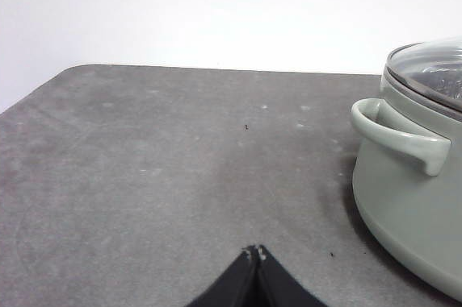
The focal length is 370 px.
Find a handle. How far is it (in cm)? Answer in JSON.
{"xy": [426, 146], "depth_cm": 21.6}
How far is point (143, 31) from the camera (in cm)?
72.0
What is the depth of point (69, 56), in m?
0.736
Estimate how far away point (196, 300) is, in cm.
9.0
